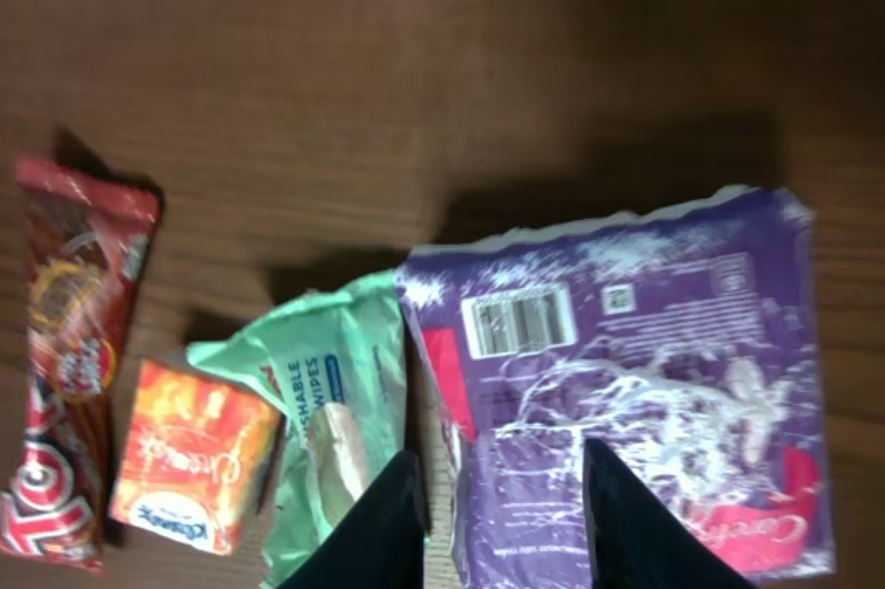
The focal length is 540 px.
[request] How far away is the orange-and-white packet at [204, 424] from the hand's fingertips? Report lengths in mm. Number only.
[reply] 155
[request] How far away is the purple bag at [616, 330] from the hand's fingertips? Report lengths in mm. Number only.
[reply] 74
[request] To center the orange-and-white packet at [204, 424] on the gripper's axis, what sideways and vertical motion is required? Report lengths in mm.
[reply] 109 to the left / 59 down
